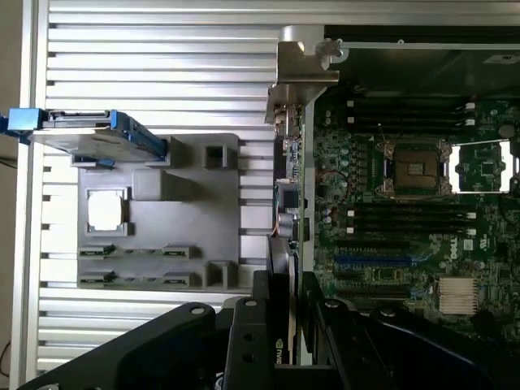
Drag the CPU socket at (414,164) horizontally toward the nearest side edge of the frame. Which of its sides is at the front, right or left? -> right
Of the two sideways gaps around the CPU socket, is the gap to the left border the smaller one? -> no
